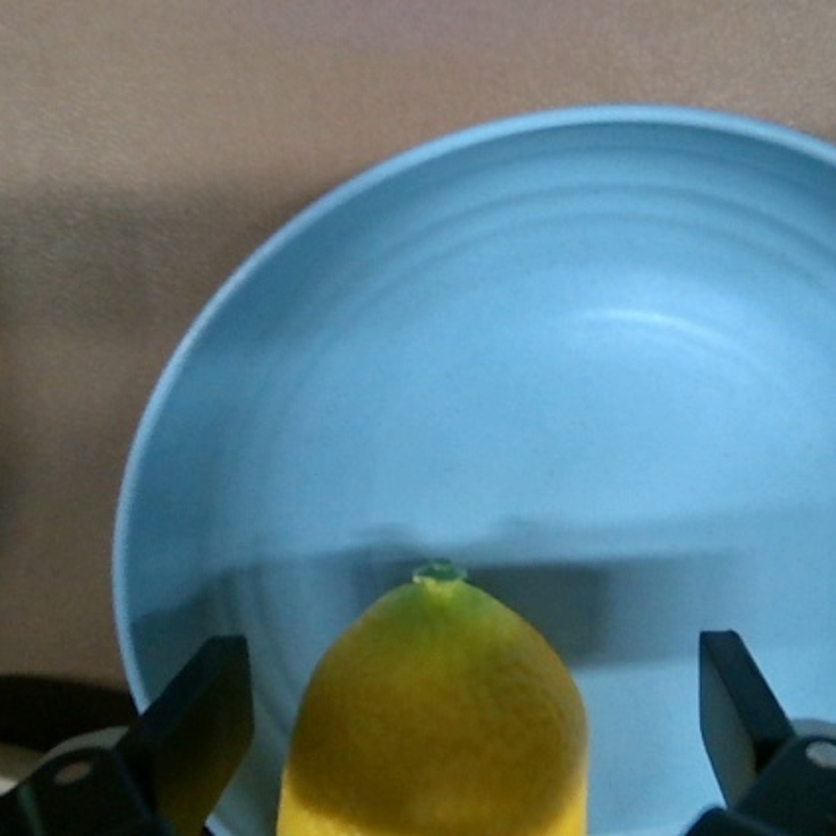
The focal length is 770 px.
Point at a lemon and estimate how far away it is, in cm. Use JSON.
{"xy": [438, 718], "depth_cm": 12.7}
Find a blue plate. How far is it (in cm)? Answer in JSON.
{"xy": [681, 324], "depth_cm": 16.1}
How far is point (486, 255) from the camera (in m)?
0.153
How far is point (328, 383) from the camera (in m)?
0.158
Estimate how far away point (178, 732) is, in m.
0.118
